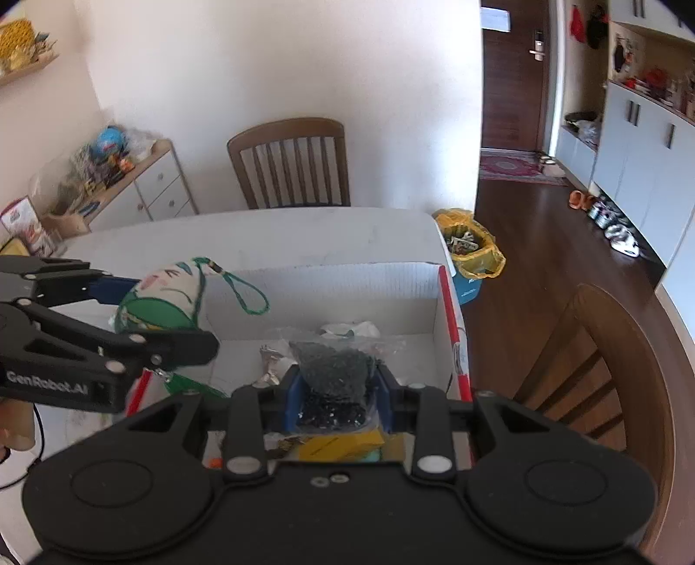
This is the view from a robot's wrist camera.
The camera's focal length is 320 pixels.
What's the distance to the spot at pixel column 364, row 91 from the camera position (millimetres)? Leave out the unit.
1004
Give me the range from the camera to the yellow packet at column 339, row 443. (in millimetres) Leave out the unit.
243
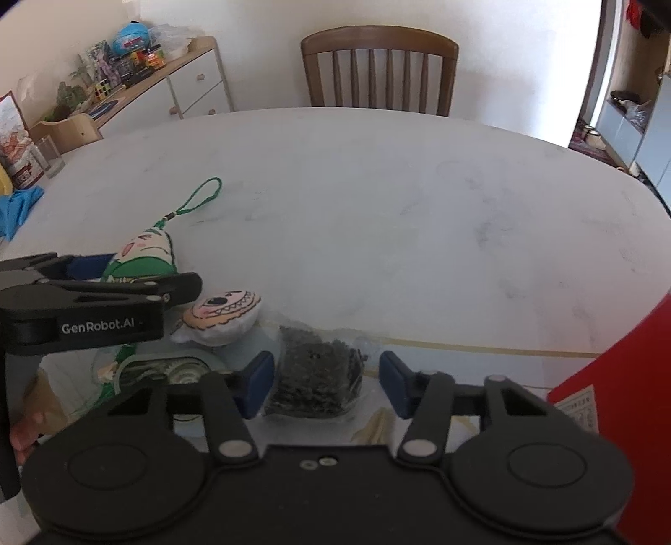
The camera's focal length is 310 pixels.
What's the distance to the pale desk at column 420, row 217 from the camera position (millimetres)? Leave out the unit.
231
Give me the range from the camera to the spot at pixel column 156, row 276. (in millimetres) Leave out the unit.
163
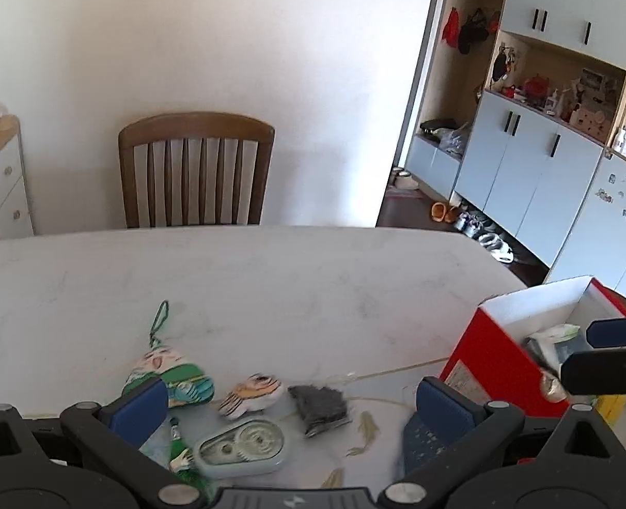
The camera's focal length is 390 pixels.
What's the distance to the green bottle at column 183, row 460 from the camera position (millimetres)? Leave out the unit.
254
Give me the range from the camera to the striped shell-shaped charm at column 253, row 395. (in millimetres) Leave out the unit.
297
